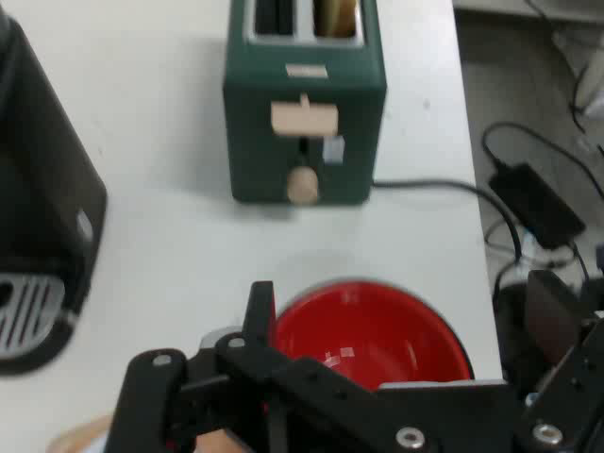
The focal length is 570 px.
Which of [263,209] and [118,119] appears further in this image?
[118,119]

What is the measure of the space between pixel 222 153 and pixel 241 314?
181 mm

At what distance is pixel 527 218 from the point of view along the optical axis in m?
1.22

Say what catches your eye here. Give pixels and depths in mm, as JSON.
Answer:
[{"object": "green toaster", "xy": [304, 113], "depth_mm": 425}, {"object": "red bowl", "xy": [377, 335], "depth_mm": 479}]

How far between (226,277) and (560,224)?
3.043ft

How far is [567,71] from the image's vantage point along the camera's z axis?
151.4cm

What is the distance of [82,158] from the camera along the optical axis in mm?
491

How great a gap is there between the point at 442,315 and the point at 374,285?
0.08 m

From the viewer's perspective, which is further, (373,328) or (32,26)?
(32,26)

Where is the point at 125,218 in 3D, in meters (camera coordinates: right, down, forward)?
(-0.167, -0.007, 0.540)

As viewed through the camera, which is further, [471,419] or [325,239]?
[325,239]

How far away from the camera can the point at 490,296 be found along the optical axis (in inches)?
20.34

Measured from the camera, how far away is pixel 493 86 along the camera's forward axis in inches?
57.87

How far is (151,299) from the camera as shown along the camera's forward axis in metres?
0.50

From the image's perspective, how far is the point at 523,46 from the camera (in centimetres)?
156.0

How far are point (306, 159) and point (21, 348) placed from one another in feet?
0.91

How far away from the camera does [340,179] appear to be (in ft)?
1.70

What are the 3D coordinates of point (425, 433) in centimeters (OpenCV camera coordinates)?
(2.0, 3.4, 9.3)
